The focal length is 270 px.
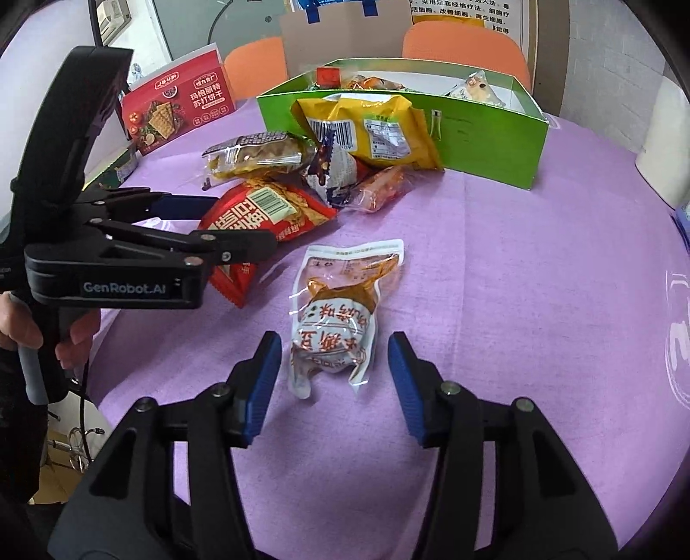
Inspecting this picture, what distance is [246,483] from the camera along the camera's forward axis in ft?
0.306

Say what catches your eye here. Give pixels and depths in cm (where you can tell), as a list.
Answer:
- green box (487, 137): 16.7 cm
- clear pouch (340, 314)
- purple desk (517, 280): 13.5 cm

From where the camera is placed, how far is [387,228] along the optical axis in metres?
0.176

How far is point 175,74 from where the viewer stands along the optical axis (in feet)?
1.138

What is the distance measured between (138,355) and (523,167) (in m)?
0.334

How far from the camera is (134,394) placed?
0.414 feet

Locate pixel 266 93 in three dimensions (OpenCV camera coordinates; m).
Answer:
(-0.073, -0.194, 0.236)

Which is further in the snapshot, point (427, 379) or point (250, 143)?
point (250, 143)

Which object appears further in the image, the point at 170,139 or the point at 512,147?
the point at 170,139

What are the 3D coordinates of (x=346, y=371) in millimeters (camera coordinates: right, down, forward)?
(6, 49, 124)

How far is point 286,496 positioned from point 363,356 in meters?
0.079

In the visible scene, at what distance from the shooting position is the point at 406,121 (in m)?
0.150

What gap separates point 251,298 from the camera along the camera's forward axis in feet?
0.523

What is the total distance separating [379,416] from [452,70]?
41.6 cm

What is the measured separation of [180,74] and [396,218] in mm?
522

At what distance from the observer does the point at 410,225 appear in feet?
0.572

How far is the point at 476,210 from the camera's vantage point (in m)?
0.174

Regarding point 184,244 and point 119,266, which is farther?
point 184,244
